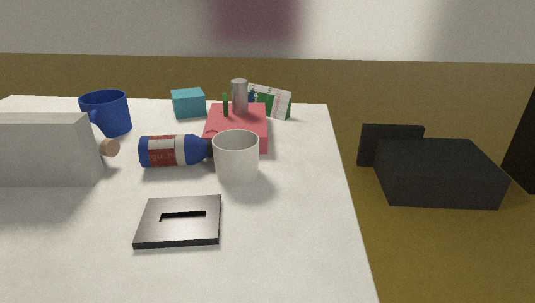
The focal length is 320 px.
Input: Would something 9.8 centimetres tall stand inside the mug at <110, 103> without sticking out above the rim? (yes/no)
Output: no
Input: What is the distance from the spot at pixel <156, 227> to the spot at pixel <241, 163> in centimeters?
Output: 14.7
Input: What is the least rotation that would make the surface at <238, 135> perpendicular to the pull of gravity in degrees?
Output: 90
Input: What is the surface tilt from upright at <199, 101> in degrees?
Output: 0
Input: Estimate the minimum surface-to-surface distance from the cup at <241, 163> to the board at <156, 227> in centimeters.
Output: 3.8
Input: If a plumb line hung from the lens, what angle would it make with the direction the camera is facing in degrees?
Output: 60
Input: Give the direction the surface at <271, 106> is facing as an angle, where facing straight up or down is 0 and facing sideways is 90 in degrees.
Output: 67
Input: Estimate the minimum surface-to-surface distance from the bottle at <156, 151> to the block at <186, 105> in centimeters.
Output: 15.9
